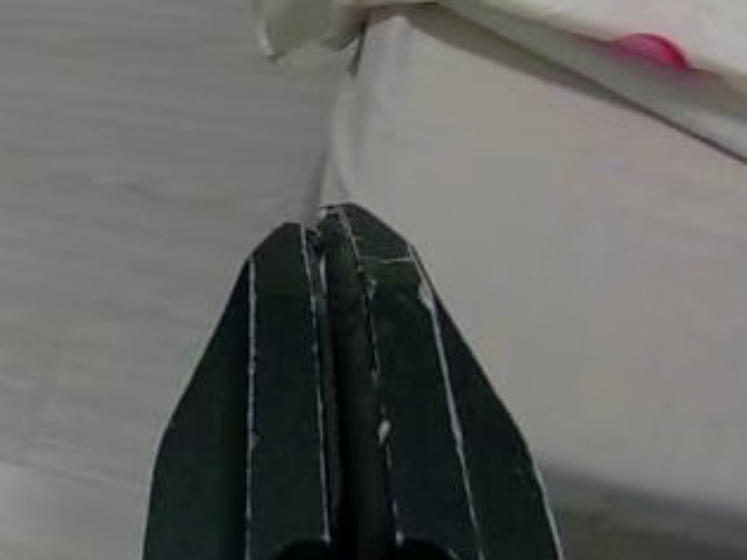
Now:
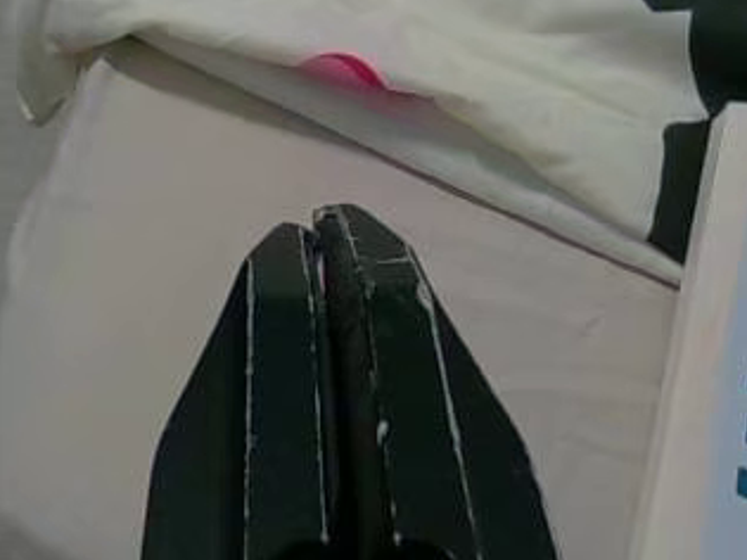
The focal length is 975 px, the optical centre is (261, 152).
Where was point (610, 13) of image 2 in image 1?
out of view
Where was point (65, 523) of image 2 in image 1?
hidden
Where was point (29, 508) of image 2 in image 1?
hidden
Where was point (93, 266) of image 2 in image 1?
[425, 195]
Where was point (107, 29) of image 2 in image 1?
out of view
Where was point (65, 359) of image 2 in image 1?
hidden
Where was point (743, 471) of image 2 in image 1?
out of view
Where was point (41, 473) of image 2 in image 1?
hidden
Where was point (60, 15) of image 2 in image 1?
out of view
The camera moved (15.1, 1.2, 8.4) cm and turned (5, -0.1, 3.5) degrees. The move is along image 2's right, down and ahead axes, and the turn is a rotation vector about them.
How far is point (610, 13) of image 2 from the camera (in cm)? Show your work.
Same point in image 1: out of view, so can't triangulate
Estimated depth ≈ 37.5 cm
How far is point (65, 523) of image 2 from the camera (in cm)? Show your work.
Same point in image 1: hidden, so can't triangulate
Estimated depth ≈ 33.7 cm
